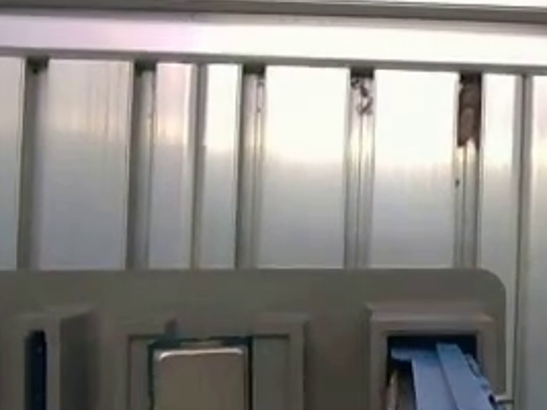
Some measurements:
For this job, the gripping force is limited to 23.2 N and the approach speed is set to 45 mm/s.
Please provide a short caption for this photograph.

Fixture plate with recesses beside a slotted surface

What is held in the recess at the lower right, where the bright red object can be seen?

The object there is blue, not red.

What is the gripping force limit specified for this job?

23.2 N

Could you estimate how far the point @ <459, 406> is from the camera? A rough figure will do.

6 in

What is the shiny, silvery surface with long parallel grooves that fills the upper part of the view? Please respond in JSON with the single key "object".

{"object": "grooved metal panel"}

